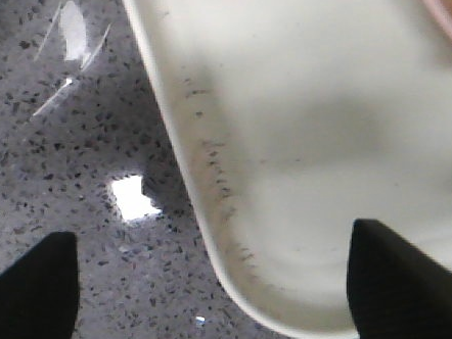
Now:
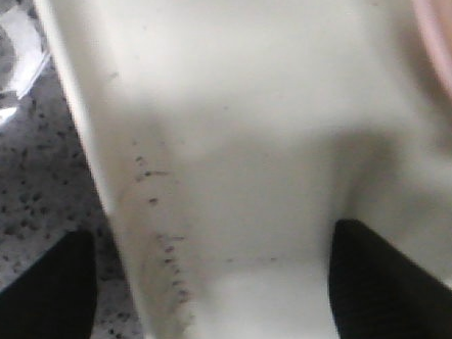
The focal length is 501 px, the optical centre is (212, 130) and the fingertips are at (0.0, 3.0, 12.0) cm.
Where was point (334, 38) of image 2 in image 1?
out of view
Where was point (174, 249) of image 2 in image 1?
[217, 154]
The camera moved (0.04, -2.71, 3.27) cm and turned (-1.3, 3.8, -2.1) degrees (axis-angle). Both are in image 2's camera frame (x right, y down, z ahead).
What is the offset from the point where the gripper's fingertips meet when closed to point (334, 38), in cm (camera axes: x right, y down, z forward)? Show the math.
Same point in image 1: out of view, so can't triangulate
Estimated depth: about 12.0 cm
Right of the camera = (x - centre x) * depth / focal length = (334 - 212) * 12.0 / 501 = 2.9 cm
Down from the camera = (y - centre y) * depth / focal length = (38 - 130) * 12.0 / 501 = -2.2 cm
From the fingertips = (right, down, depth) - fingertips = (2.9, -2.2, 12.0) - (0.0, 3.0, 12.0) = (2.9, -5.2, 0.0) cm
If I closed now, would that point be between the fingertips? no
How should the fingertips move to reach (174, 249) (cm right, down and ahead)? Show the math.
Same point in image 1: (217, 154)
Lens distortion: small
With the camera's turn undone = (217, 154) rotated by (1.3, -3.8, 2.1) degrees = (183, 142)
Parallax in y = 142 - 249 = -107 px
Pixels from centre = 142 - 130 = 12 px
Depth = (focal length * move down - pixels from centre * move ahead) / parallax = (501 * (-2.71) - 12 * 3.27) / (-107) = (-1357.71 - 39.24) / (-107) = -1396.95 / (-107) = 13.1 cm
Right of the camera = (x - centre x) * depth / focal length = (174 - 212) * 13.1 / 501 = -1.0 cm
Down from the camera = (y - centre y) * depth / focal length = (249 - 130) * 13.1 / 501 = 3.1 cm
From the fingertips = (right, down, depth) - fingertips = (-1.0, 3.1, 13.1) - (0.0, 3.0, 12.0) = (-1.0, 0.1, 1.1) cm
If I closed now, would that point be between the fingertips? maybe
